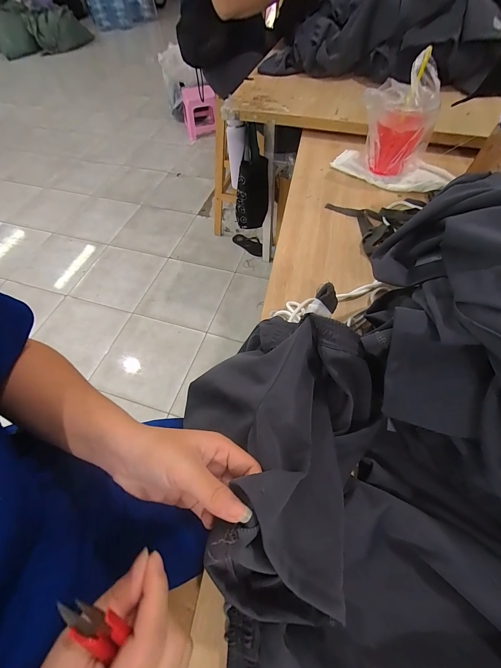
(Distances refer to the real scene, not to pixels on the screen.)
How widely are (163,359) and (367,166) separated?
41.85 inches

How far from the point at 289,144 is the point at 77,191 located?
5.540 ft

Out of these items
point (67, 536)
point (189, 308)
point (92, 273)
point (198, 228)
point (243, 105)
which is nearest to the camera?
point (67, 536)

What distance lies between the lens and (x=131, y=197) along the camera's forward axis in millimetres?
1981

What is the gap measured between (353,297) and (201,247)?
1.362m

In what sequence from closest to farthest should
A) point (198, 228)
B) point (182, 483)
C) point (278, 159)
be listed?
point (182, 483) → point (278, 159) → point (198, 228)

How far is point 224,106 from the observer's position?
79.6 cm

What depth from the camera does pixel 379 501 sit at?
300 mm

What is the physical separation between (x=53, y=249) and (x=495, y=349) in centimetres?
214.7

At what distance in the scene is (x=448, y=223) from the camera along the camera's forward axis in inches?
11.90

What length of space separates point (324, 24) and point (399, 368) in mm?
1126

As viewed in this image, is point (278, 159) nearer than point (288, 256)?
No

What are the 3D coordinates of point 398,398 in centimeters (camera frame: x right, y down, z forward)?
(16.0, 7.0, 30.9)

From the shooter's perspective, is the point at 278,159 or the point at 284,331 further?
the point at 278,159

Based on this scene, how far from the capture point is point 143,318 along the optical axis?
1.426m

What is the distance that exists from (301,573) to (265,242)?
1440 mm

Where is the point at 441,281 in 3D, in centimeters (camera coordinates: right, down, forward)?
(20.9, -5.7, 31.3)

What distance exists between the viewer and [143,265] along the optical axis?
1.632 metres

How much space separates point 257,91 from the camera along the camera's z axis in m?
0.866

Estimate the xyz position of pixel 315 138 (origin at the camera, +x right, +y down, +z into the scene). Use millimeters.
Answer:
(174, -524, 768)

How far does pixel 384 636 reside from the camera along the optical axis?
0.877 feet

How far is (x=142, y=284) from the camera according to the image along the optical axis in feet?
5.107

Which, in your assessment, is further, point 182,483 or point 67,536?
point 67,536
